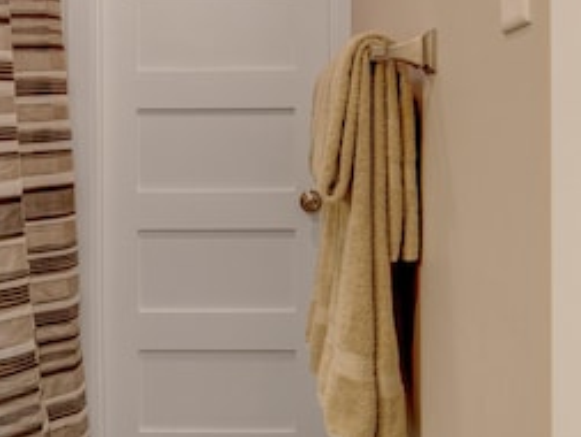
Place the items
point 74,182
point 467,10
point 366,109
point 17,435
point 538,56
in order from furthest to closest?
point 74,182, point 17,435, point 366,109, point 467,10, point 538,56

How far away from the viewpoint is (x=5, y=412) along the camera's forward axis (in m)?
1.58

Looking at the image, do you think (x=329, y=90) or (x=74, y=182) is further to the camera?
(x=74, y=182)

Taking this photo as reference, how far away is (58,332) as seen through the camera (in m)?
1.95

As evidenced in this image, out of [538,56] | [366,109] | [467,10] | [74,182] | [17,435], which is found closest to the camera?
[538,56]

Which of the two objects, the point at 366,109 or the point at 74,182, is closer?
the point at 366,109

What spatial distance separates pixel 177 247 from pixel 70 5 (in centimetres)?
85

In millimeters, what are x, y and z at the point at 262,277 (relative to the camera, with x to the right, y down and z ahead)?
(-98, 181, 2263)

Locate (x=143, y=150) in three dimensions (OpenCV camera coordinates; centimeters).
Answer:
(-48, -22, 219)

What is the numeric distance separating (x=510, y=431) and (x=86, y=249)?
1.65 m

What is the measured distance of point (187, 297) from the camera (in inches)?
89.0

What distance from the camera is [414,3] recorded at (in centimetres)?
116

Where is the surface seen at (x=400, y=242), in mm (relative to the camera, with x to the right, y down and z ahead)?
(177, 34, 1159)

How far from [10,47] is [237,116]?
2.70ft

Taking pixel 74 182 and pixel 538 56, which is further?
pixel 74 182

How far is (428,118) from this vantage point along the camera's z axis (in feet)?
3.53

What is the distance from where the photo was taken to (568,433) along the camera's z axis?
0.61 metres

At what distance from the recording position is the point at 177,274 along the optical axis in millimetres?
2247

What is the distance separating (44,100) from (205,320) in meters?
0.88

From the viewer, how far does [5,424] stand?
5.19ft

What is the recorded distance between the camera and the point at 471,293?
900 mm

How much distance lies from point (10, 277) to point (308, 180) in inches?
39.5

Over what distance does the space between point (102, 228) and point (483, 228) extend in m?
1.57
